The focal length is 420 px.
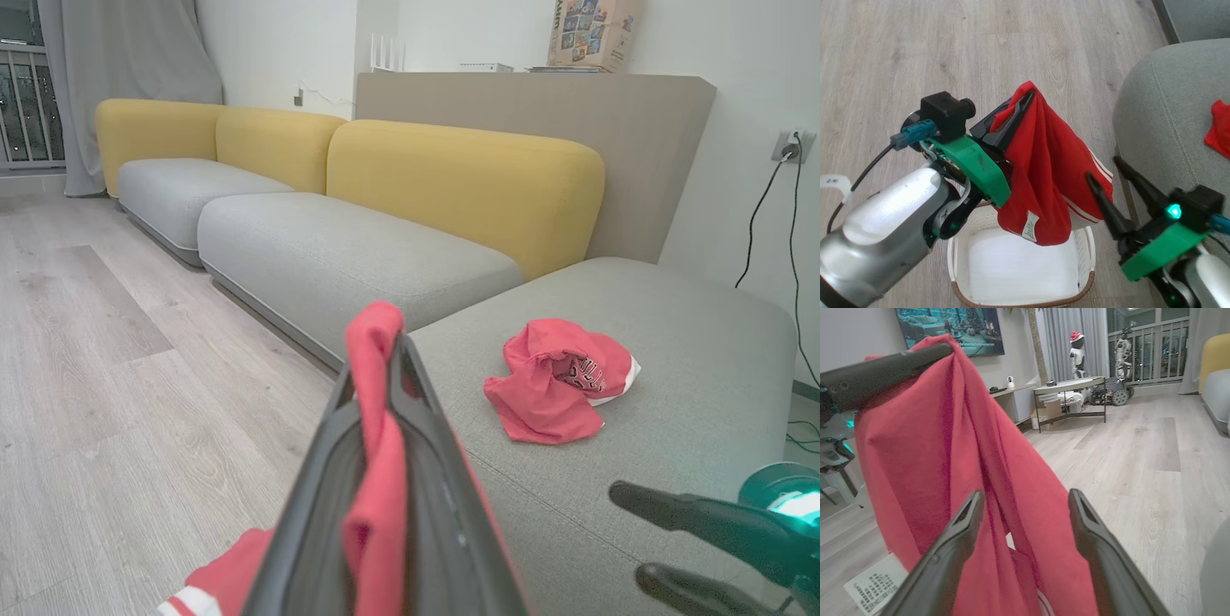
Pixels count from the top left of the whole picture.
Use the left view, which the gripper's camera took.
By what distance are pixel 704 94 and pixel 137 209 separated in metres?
2.44

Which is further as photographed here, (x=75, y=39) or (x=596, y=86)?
(x=75, y=39)

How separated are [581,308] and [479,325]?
0.870 feet

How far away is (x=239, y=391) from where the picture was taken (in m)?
1.08

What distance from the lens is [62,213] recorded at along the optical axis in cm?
230.6

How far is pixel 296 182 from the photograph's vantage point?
2034 mm

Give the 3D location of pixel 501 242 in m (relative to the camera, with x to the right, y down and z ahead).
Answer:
(0.288, -0.210, 1.341)

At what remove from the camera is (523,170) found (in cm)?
124.5

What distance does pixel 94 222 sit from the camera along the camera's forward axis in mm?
2252

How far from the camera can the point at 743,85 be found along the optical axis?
1.22 meters

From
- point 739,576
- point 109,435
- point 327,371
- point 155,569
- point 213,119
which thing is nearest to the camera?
point 739,576

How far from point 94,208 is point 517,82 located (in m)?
2.59

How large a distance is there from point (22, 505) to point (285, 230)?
2.842ft

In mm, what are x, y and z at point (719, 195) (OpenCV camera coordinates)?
(985, -355, 1327)

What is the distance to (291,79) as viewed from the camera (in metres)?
2.45

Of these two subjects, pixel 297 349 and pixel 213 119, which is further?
pixel 213 119

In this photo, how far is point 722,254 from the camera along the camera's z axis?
53.30 inches
